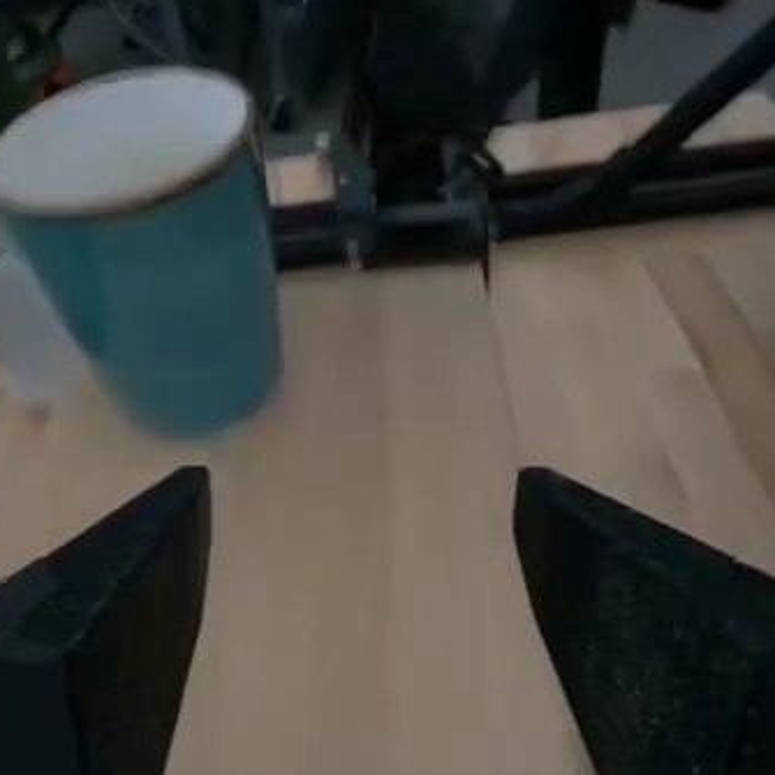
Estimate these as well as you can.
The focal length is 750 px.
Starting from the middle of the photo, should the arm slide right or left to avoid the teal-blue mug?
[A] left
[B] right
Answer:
B
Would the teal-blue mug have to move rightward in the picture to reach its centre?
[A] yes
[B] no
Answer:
A
